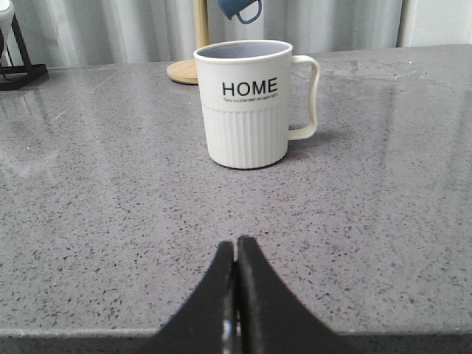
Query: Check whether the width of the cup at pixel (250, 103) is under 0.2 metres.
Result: Yes
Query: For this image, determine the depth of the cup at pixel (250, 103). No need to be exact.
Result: Depth: 0.29 metres.
